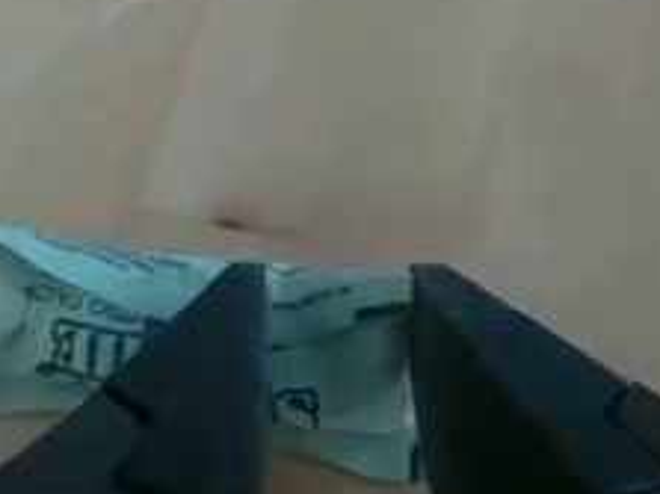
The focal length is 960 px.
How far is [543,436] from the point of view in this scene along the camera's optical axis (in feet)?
0.235

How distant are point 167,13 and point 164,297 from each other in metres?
0.048

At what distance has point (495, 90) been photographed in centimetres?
13.0

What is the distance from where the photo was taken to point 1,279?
0.106 m

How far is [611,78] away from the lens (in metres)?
0.131

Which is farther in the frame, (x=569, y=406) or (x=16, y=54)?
(x=16, y=54)

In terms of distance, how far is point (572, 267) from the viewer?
12.1cm

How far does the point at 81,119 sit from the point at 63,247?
1.08 inches

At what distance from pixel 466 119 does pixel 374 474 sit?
0.156ft

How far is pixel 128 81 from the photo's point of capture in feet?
0.425

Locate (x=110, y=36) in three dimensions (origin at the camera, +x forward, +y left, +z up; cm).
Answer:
(13.2, 3.1, 3.0)

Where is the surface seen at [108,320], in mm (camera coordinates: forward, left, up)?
(105, 24, -8)

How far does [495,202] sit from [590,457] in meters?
0.060

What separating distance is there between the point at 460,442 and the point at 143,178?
5.6cm

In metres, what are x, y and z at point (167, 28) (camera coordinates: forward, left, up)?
(0.133, 0.023, 0.031)

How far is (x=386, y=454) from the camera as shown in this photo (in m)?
0.110

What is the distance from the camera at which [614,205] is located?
124mm

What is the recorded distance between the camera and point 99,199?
0.123 m
